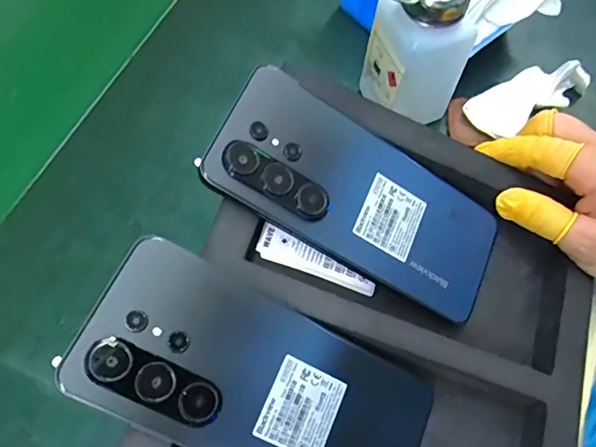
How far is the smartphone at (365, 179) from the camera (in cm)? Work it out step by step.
Edges: (227, 115), (481, 280)
Physical size across the view ≈ 16.8 cm
Size in pixels = √((481 − 227)² + (280 − 115)²) = 303 px
Focal length ≈ 480 px
Depth = focal length × physical size / size in pixels = 480 × 16.8 / 303 = 26.6 cm
